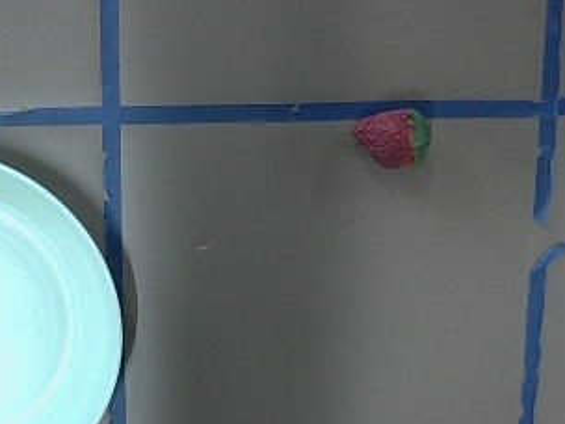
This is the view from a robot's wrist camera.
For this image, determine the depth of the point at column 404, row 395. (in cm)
50.9 centimetres

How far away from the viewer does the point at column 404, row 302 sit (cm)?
50.0 centimetres

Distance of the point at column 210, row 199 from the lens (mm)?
477 millimetres

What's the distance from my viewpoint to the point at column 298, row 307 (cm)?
49.2 centimetres

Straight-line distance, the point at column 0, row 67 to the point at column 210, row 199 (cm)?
13.3 centimetres

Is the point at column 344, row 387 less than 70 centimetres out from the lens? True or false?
True

